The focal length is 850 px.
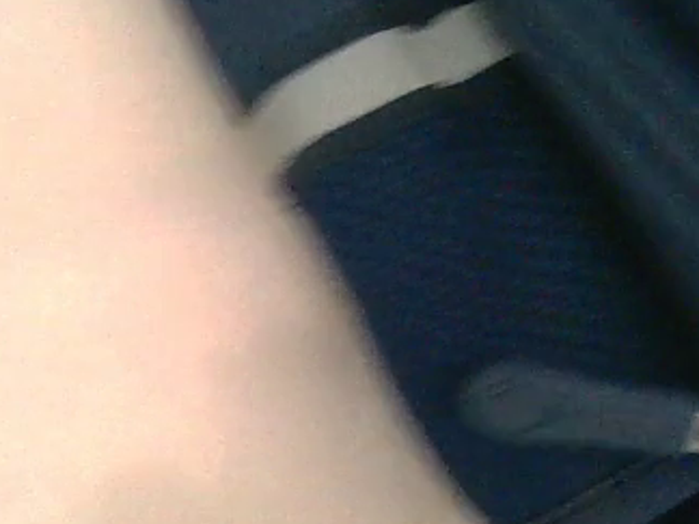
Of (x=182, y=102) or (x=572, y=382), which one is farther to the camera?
(x=182, y=102)

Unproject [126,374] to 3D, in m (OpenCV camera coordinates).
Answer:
(-0.042, 0.021, 0.158)

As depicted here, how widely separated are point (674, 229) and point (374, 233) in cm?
4.2

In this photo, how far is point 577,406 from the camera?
119mm

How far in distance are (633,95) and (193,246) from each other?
0.272ft

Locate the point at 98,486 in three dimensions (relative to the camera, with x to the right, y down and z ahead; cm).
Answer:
(-4.7, 4.2, 15.4)

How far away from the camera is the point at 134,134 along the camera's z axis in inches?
6.48

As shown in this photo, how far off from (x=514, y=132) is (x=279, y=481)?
0.076 meters

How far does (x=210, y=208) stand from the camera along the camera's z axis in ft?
0.537

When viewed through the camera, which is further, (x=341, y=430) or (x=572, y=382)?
(x=341, y=430)

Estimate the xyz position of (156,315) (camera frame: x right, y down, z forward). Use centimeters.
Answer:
(-3.7, 1.0, 16.0)

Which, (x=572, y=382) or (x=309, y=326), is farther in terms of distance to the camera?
(x=309, y=326)

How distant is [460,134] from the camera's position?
0.130 meters

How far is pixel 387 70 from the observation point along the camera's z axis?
13.1 centimetres

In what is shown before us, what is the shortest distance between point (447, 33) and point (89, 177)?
0.074 metres

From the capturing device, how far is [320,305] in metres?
0.163

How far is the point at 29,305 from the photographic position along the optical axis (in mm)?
158

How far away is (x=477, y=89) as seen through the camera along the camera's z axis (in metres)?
0.131

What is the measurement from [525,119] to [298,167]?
0.035 metres

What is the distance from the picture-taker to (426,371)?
0.126 metres
